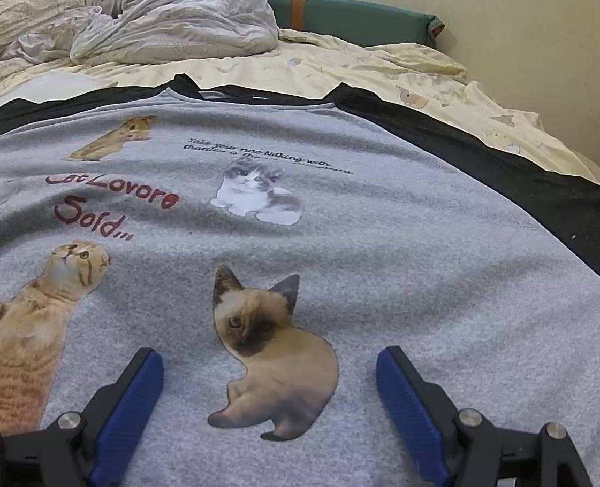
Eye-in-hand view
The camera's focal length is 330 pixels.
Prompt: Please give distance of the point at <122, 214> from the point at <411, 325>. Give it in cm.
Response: Approximately 14.9cm

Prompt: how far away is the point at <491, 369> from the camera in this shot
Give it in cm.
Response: Approximately 11.2cm

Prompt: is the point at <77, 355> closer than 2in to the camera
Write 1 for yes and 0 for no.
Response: 0

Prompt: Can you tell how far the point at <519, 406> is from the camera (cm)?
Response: Approximately 9.8cm

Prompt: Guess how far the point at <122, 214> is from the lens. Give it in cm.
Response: Approximately 15.4cm

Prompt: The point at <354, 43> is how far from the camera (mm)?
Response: Approximately 956mm

